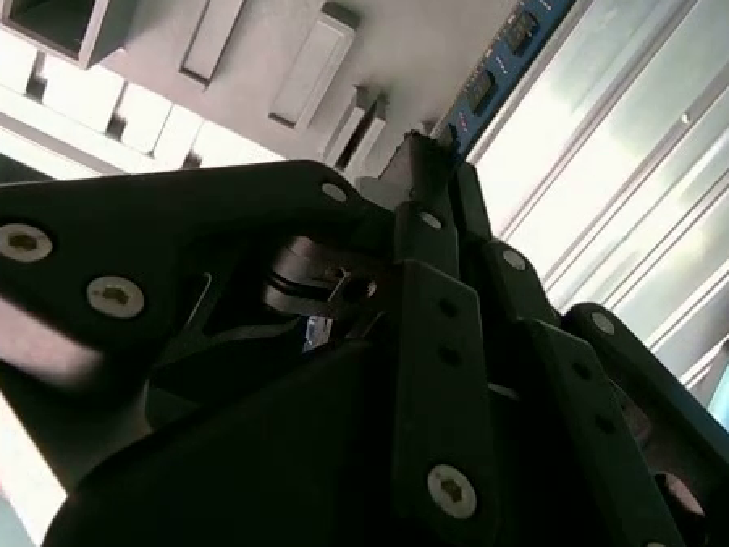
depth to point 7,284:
7.1 cm
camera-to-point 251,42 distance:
27.9 cm
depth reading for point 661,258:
34.2 cm
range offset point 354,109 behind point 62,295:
19.8 cm
